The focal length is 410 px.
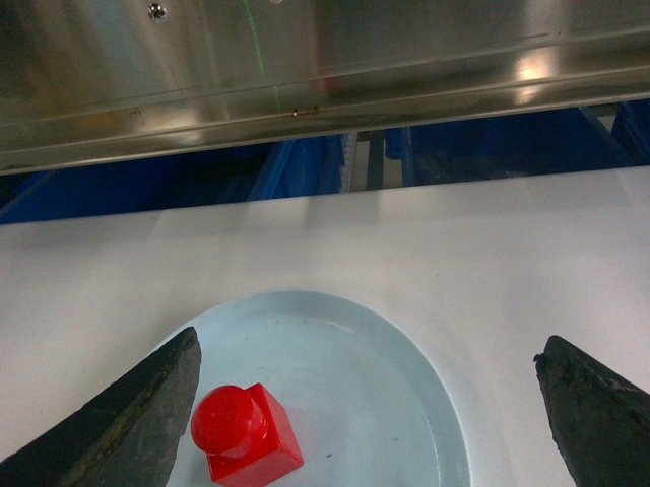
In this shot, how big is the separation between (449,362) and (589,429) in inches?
5.42

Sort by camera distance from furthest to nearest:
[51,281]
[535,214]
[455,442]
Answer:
[51,281] → [535,214] → [455,442]

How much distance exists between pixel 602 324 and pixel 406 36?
182 millimetres

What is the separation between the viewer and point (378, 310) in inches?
9.61

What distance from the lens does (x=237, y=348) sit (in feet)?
0.804

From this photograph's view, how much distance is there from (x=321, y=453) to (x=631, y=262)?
208 millimetres

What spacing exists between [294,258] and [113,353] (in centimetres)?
13.4

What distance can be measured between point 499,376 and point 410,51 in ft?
0.559

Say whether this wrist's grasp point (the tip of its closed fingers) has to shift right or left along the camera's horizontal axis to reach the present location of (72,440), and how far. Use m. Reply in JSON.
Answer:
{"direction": "left", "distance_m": 0.050}

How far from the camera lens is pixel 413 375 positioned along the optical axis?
207mm

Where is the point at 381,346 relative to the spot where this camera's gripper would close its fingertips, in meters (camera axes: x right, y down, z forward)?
(0.018, 0.030, 0.122)

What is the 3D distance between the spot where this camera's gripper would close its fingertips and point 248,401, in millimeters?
83

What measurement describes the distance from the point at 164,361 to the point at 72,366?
0.232m

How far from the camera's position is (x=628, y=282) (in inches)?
9.07

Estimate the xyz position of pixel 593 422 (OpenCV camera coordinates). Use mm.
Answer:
(52, 34, 80)

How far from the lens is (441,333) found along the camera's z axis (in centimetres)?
22.9

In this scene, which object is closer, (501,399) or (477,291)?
(501,399)

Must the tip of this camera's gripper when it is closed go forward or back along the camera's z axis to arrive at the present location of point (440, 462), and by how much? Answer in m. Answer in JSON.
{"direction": "forward", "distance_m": 0.082}

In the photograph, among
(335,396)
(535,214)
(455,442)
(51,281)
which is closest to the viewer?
(455,442)

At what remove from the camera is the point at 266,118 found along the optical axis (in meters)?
0.246

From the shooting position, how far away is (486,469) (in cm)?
18.3

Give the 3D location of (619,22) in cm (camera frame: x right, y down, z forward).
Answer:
(13.0, -10.4, 18.3)

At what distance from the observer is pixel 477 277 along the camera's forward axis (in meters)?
0.249

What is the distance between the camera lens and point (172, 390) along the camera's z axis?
8.4 cm

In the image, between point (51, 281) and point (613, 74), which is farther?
point (51, 281)

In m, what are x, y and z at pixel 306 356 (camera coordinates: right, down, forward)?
(-0.015, 0.061, 0.233)

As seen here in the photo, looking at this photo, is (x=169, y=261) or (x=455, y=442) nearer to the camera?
(x=455, y=442)
